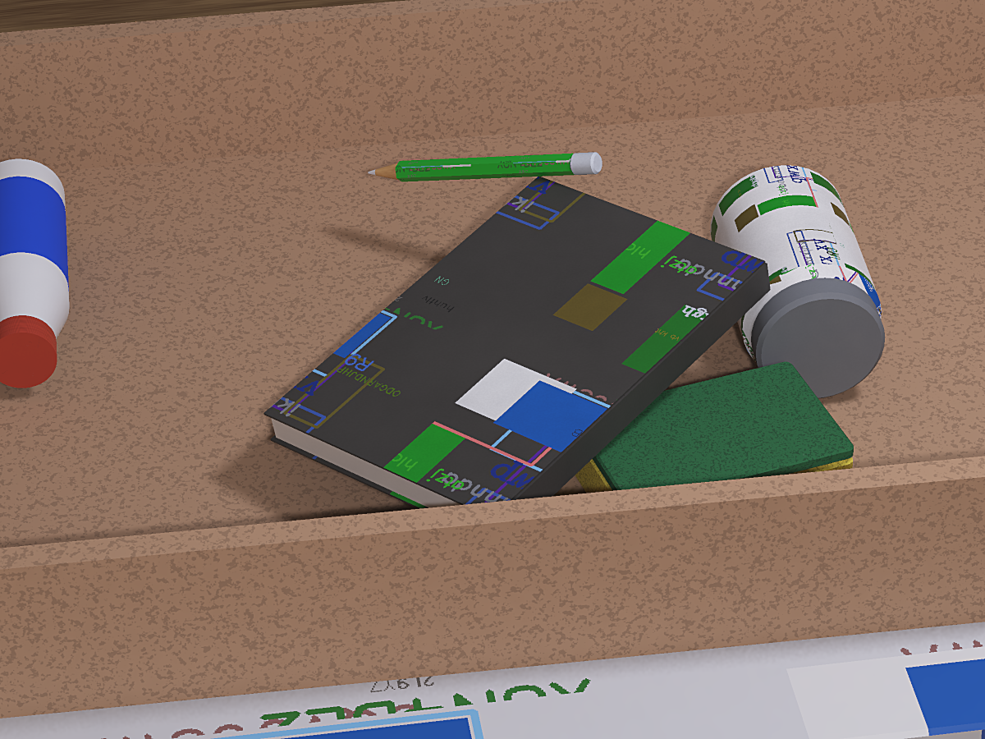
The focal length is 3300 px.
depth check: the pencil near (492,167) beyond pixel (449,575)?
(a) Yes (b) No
a
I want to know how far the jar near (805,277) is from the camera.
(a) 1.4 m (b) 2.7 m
a
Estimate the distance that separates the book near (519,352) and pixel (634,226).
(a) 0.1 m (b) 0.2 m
a
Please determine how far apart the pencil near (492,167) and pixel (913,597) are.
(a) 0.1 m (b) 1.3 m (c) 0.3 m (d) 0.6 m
c
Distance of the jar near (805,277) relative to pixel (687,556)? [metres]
0.2 m
